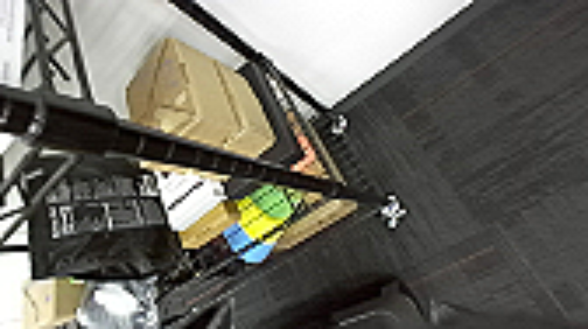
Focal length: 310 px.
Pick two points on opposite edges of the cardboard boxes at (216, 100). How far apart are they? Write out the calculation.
True size ~ 23.4 cm
Endpoints: (136, 74), (265, 117)
Size in pixels = sqrt((265 - 136)**2 + (117 - 74)**2) = 136 px
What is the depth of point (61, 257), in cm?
51.6
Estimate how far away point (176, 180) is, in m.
0.572
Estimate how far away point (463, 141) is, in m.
0.956
